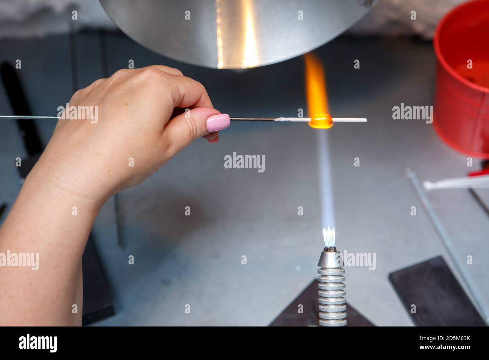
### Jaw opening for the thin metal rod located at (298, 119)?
~0.3 cm.

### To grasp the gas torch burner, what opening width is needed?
~1.7 cm.

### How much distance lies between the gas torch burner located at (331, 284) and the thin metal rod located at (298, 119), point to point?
~12.8 cm.

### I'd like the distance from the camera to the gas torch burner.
~48.0 cm.

